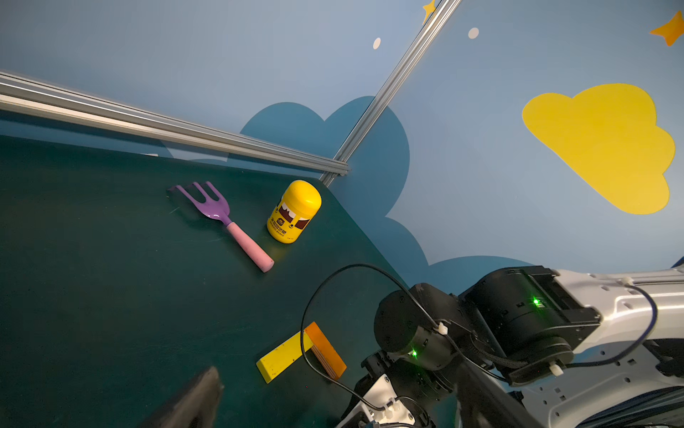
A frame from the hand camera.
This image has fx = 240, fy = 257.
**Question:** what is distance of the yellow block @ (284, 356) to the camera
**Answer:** 32.1 centimeters.

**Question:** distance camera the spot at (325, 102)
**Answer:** 61.1 centimeters.

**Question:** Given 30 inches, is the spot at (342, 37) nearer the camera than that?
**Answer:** Yes.

